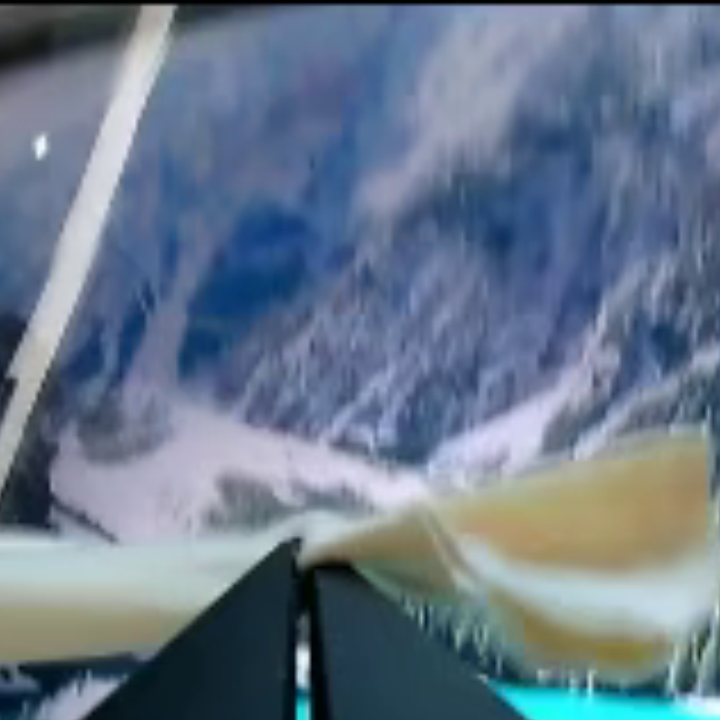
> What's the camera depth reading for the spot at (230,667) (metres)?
0.115 meters
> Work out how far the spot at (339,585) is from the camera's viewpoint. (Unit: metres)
0.142 meters
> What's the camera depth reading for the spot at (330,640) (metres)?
0.125 meters
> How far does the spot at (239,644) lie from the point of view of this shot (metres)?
0.122 meters
